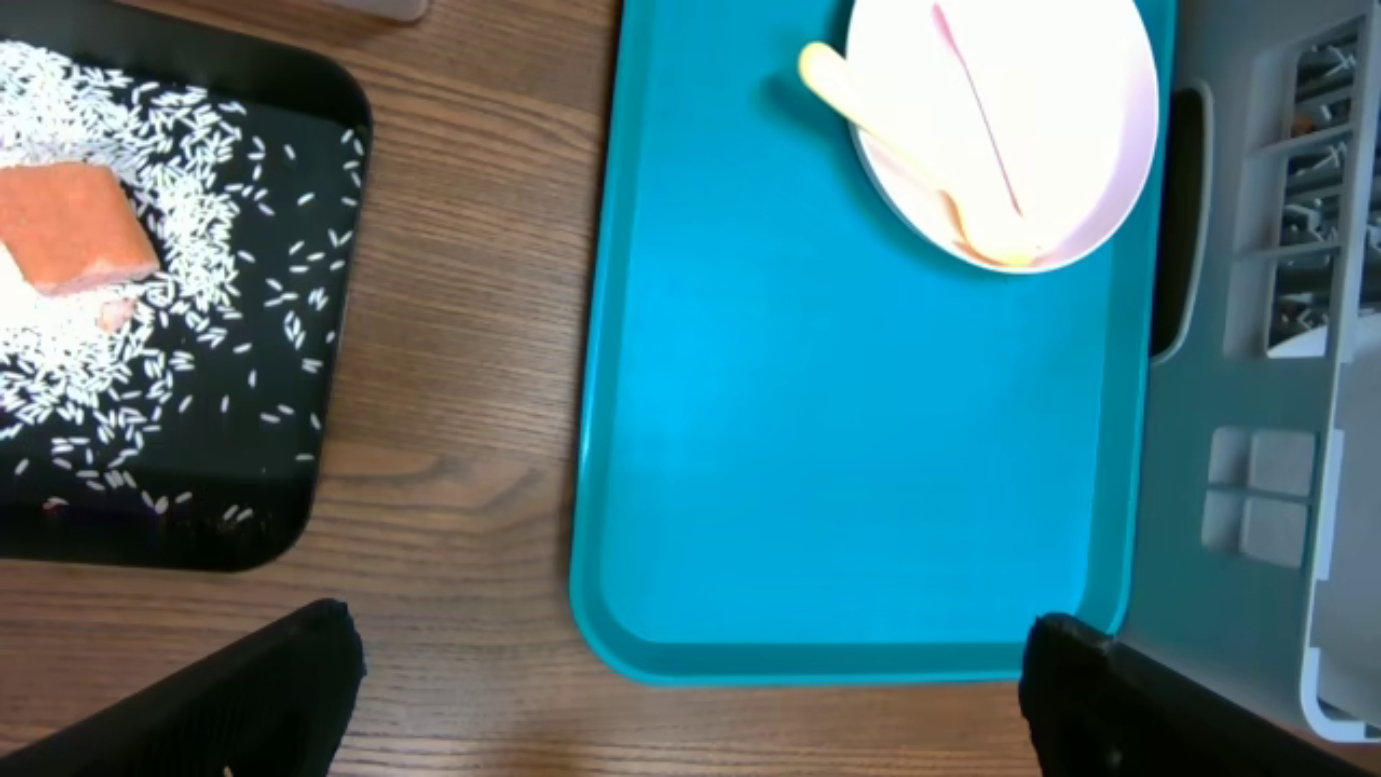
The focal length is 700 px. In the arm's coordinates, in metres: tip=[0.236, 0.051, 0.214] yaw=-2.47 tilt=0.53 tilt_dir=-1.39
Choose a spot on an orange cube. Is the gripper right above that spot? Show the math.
Orange cube: pixel (78, 221)
Going straight down, the gripper lands at: (554, 470)
Gap right in the picture ≈ -0.167 m
Gap up in the picture ≈ 0.092 m
Picture right, in the arm's axes = (cos(yaw), sin(yaw)) = (cos(-2.47), sin(-2.47)) = (-0.783, -0.622)
Picture up, in the arm's axes = (-sin(yaw), cos(yaw)) = (0.622, -0.783)
Move = gap right · picture right + gap up · picture up = -0.167 · (-0.783, -0.622) + 0.092 · (0.622, -0.783) = (0.188, 0.032) m
Target = tip + move = (0.236, 0.051) + (0.188, 0.032) = (0.424, 0.083) m
Distance to move = √(0.188² + 0.032²) = 0.191 m
Lined up (within 0.02 m)? 0.191 ≥ 0.02, so no
